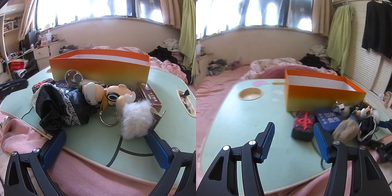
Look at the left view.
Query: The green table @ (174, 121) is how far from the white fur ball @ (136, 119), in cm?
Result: 9.8 centimetres.
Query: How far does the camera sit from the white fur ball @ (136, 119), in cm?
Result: 7.9 centimetres.
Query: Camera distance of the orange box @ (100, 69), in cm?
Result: 16.1 centimetres.
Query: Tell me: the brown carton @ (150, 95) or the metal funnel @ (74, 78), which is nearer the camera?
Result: The brown carton.
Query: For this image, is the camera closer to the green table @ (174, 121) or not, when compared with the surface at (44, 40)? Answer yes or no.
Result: Yes.
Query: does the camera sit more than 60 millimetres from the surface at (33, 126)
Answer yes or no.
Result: Yes.
